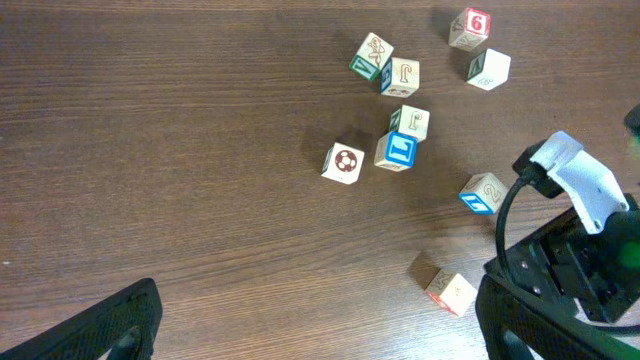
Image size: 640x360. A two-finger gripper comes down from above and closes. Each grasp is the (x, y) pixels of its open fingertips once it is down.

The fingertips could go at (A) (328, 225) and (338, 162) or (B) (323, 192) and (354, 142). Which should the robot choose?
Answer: B

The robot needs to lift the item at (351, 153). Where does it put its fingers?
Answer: [[313, 158], [363, 175]]

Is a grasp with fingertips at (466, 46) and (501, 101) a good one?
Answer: No

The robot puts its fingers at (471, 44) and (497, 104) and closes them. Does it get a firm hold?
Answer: No

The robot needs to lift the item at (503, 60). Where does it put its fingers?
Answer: [[452, 73], [512, 74]]

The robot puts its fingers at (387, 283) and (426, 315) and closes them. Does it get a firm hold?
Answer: No

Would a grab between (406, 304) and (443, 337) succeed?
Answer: No

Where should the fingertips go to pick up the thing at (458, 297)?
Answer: [[424, 272], [468, 309]]

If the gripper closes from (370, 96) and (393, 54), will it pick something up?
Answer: Yes

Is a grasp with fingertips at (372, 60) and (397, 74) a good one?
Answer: No

